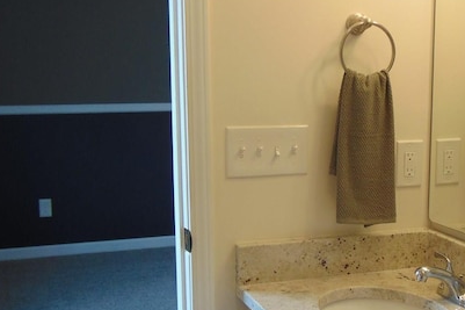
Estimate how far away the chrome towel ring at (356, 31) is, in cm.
179.8
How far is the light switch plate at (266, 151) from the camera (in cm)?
178.4
